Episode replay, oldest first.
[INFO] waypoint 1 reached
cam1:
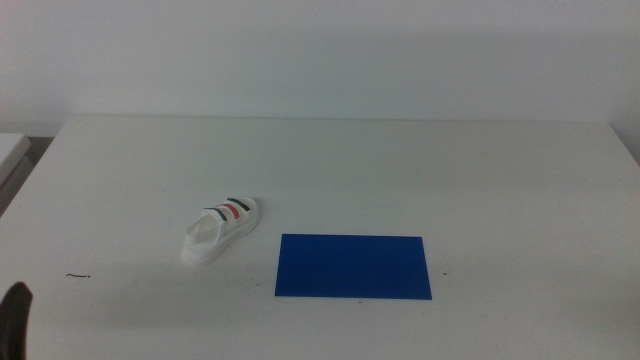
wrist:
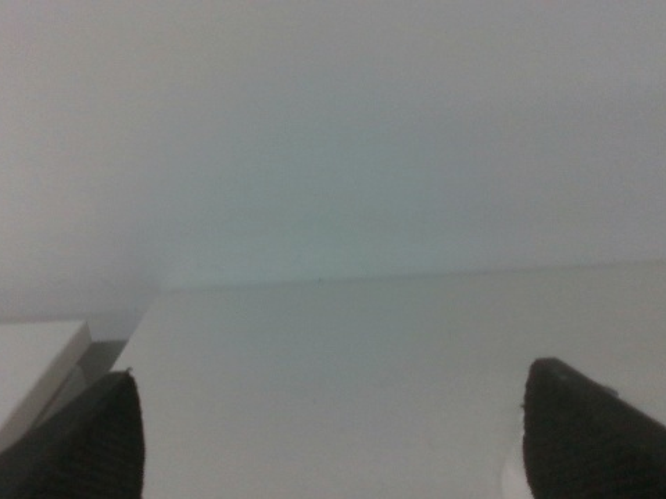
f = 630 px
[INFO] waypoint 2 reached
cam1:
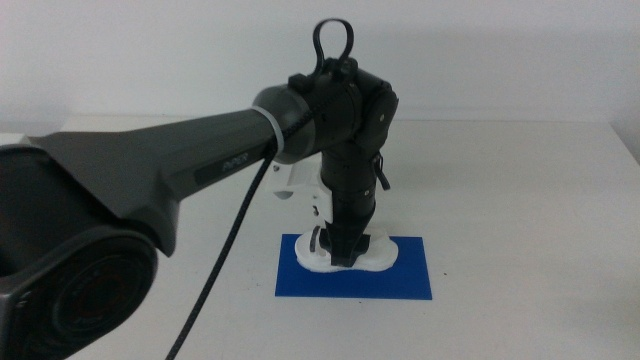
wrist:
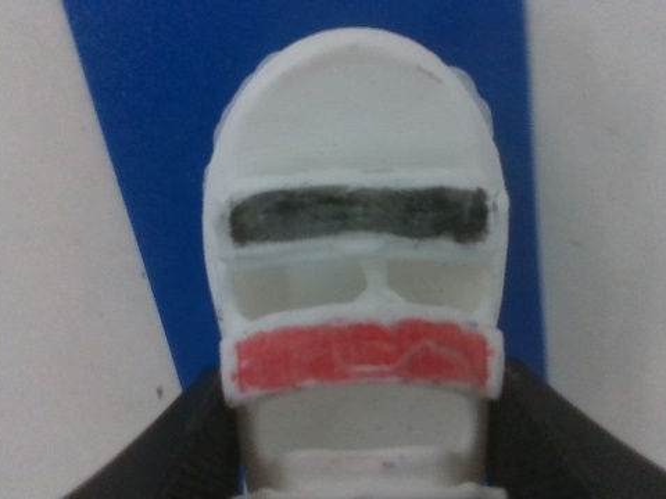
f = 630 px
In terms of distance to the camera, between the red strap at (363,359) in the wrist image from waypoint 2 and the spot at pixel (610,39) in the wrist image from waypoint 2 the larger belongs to the spot at pixel (610,39) in the wrist image from waypoint 2.
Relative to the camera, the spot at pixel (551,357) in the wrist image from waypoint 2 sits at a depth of 7.1 inches.
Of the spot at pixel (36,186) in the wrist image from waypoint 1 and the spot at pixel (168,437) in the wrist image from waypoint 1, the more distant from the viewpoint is the spot at pixel (36,186) in the wrist image from waypoint 1.
